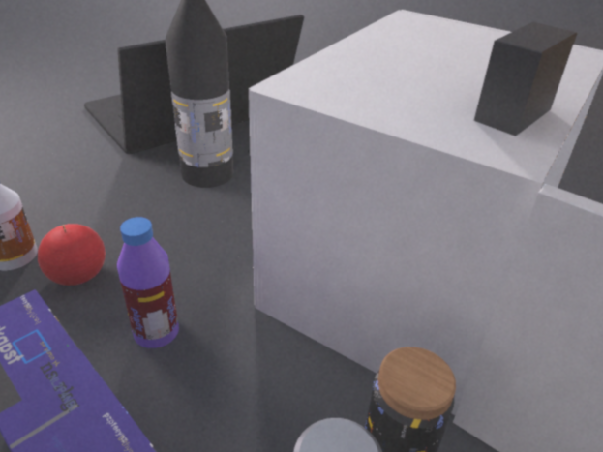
The camera sees the bottle at (147, 285) at a depth of 53.9 centimetres.
Of the surface at (542, 377) and the surface at (41, 226), the camera is farther from the surface at (41, 226).
Of the surface at (165, 67) and the surface at (483, 441), the one with the larger depth is the surface at (165, 67).
The camera's distance to the surface at (364, 328) comes out to 55.6 centimetres.
The surface at (219, 332) lies at roughly 62.0 centimetres from the camera.
From the surface at (219, 332) to the bottle at (147, 285) it is 12.1 centimetres.
The distance from the camera to the surface at (100, 41) is 138.1 centimetres.
